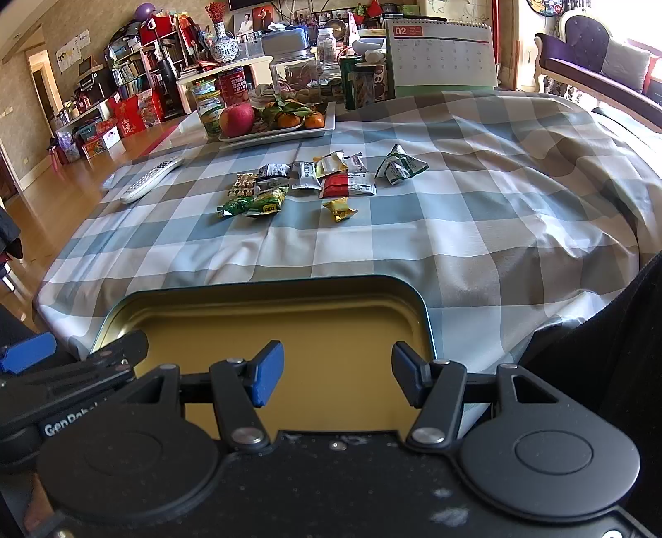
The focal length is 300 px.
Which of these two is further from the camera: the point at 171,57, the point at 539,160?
point at 171,57

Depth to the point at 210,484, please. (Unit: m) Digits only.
0.040

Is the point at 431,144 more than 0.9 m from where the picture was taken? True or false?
False

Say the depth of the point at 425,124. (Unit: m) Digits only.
0.547

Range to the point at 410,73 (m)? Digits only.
0.547

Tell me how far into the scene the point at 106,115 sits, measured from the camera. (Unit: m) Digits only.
2.229

